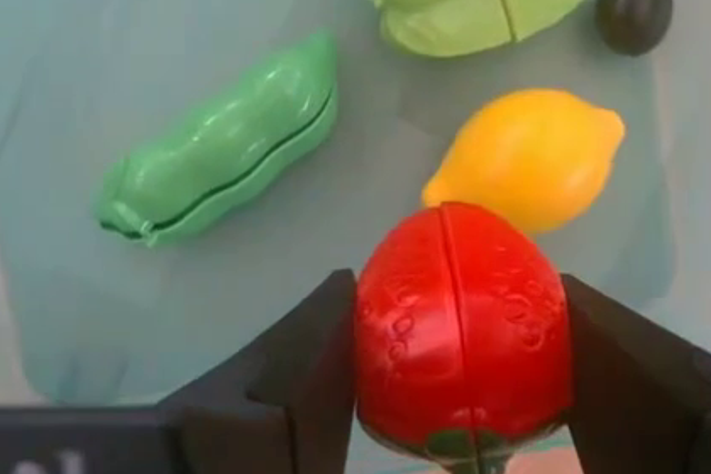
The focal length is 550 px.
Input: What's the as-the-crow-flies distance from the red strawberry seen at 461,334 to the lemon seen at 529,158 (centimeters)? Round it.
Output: Roughly 8 cm
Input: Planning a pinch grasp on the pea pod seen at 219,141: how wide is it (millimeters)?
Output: Roughly 31 mm
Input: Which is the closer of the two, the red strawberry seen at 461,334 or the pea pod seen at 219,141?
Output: The red strawberry
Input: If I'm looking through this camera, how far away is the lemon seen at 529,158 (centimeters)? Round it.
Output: Roughly 15 cm
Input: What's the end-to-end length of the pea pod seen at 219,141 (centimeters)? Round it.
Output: Roughly 8 cm
